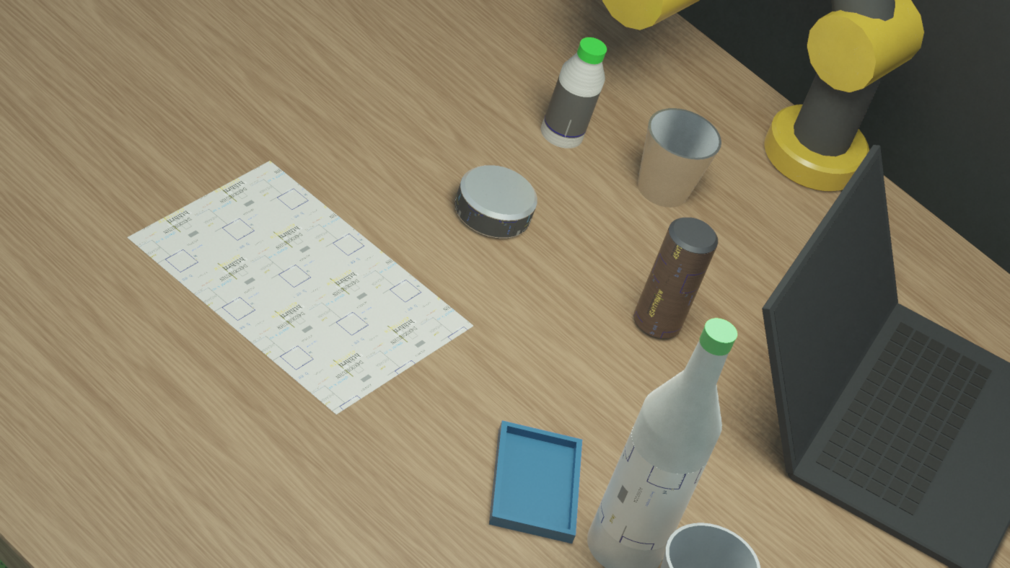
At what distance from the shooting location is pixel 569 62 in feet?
9.584

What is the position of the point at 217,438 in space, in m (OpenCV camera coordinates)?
(-0.273, 0.147, 2.527)

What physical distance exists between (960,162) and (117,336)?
1092mm

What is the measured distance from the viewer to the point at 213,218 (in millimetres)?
2743

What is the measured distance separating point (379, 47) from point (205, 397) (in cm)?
61.1

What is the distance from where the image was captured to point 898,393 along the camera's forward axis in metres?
2.806

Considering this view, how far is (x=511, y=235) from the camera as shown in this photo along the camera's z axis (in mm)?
2834

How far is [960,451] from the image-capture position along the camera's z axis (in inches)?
108.91

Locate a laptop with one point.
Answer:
(886, 391)

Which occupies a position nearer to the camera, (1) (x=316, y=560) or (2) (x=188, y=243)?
(1) (x=316, y=560)

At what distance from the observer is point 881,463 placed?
8.926 feet

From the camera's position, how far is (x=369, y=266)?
2.753 m

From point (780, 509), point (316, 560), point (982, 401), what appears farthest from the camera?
point (982, 401)

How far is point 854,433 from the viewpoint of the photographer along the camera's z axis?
2.744 meters

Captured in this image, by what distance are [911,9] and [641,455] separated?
0.763 meters

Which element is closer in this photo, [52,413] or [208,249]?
[52,413]

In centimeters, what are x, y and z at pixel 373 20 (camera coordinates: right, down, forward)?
(-15.1, -30.3, 305.0)

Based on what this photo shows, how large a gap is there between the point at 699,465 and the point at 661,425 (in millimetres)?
60

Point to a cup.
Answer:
(676, 156)
